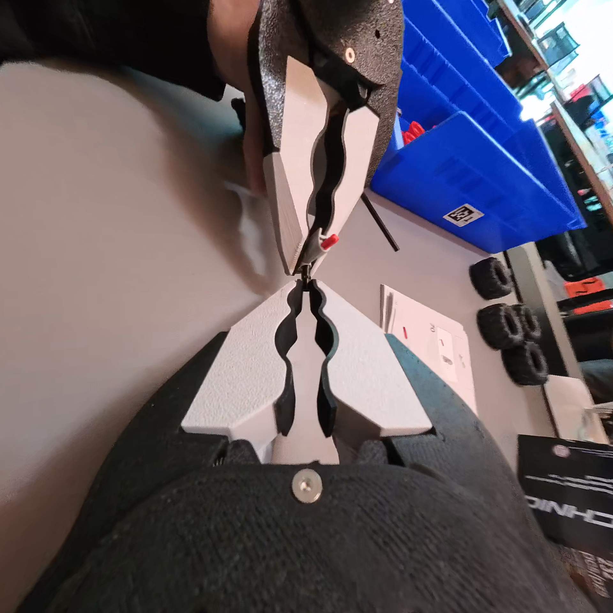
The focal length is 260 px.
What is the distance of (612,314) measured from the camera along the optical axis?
0.592m

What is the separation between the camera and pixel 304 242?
0.487 feet

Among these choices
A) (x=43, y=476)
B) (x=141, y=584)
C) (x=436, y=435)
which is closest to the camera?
(x=141, y=584)

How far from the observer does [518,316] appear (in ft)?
1.107

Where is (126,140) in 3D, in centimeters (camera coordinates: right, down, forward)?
(-11.4, -10.5, 16.3)

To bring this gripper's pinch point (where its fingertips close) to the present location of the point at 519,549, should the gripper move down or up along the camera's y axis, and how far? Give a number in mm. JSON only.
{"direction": "down", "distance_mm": 57}

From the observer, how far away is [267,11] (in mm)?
109

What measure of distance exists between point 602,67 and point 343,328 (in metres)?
6.366

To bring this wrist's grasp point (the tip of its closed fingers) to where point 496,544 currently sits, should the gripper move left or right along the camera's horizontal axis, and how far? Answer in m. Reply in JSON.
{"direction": "right", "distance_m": 0.031}

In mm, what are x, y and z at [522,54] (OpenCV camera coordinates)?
(1959, -2283, 2329)

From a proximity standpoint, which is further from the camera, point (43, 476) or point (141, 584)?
point (43, 476)

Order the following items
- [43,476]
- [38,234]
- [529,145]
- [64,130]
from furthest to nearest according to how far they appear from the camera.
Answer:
[529,145]
[64,130]
[38,234]
[43,476]

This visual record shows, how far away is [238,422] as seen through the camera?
0.064 meters

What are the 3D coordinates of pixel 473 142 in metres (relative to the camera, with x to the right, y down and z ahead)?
(0.147, -0.144, 0.226)

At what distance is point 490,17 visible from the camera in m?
2.139

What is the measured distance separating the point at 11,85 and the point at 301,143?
0.533 ft

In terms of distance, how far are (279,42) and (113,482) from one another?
16.8 cm

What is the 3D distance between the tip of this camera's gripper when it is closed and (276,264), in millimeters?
49

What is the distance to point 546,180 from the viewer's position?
0.375 m

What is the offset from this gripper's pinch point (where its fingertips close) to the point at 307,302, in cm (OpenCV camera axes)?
(0.1, 1.1, 4.3)

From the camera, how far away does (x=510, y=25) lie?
2.247 m

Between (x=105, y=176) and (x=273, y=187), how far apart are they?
102 mm

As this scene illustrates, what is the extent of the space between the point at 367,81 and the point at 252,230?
0.111 meters

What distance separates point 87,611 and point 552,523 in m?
0.330

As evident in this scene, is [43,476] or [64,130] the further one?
[64,130]

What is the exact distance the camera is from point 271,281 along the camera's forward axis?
186 millimetres

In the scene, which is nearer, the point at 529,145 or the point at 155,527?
the point at 155,527
